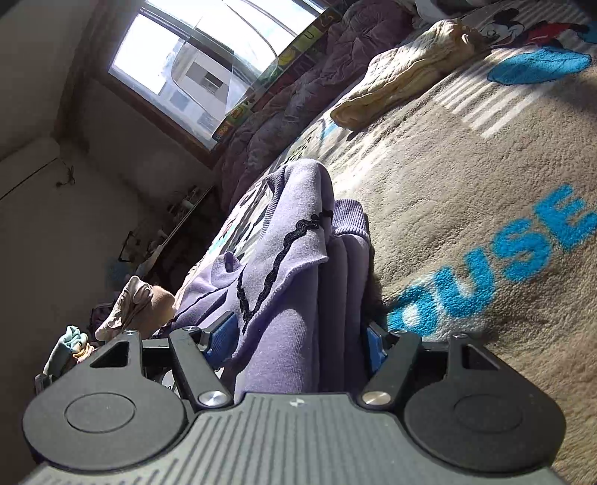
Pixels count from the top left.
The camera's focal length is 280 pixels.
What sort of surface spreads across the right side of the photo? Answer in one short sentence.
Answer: It is a fuzzy, tan blanket with blue lettering and cartoon designs.
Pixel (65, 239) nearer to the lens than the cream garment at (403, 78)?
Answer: no
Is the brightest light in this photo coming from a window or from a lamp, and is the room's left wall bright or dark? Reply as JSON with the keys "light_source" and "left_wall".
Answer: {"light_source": "window", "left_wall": "dark"}
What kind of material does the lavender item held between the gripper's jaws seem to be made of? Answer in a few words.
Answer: Soft knit fabric
